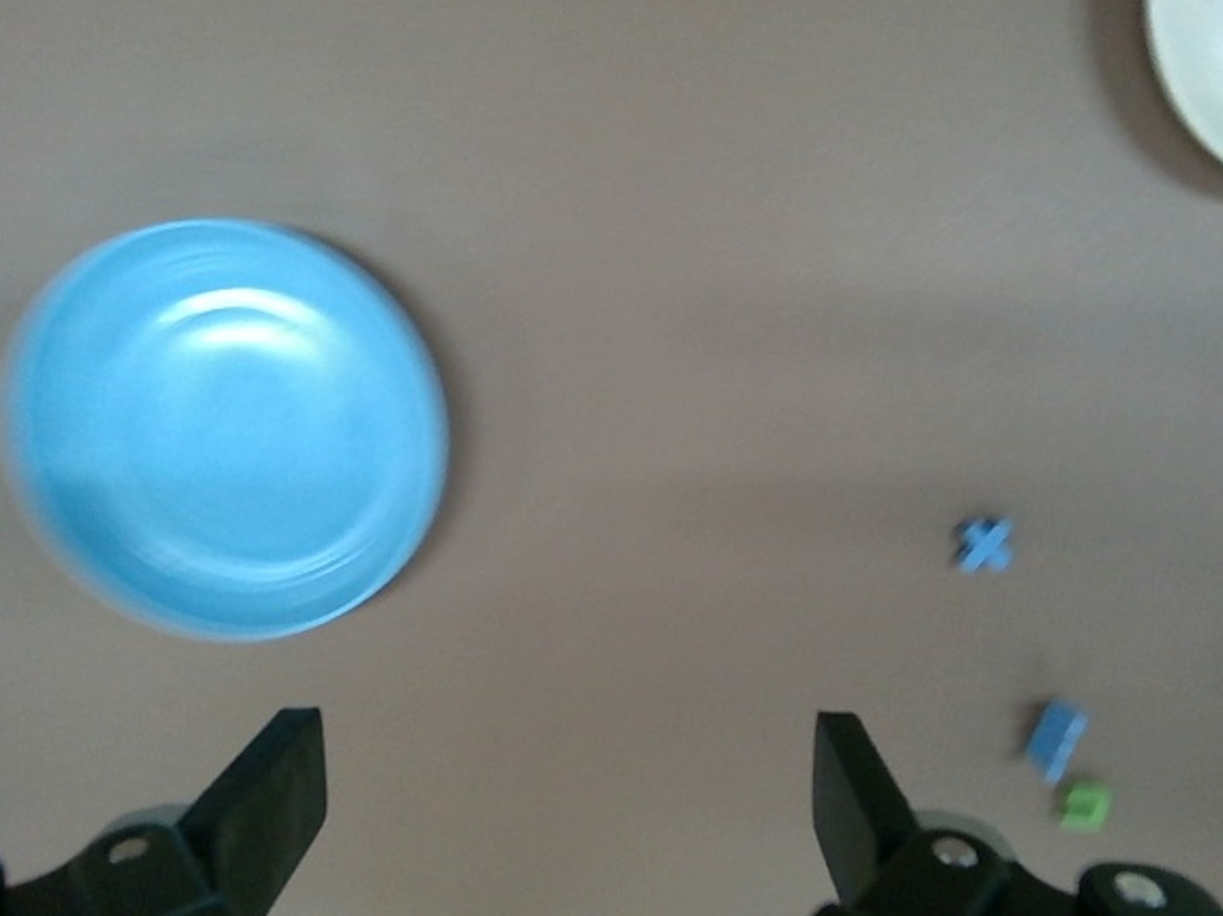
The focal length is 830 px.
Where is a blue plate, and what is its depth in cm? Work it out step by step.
Position in the image: (224, 412)
Edge pixels: (224, 219), (224, 638)
Apparent span = 638 - 219 = 419 px
Physical span ≈ 19.7 cm
Distance = focal length · physical span / apparent span = 830 · 19.7 / 419 = 39.0 cm
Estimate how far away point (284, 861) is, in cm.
13.4
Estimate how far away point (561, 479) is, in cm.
41.4
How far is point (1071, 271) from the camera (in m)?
0.402
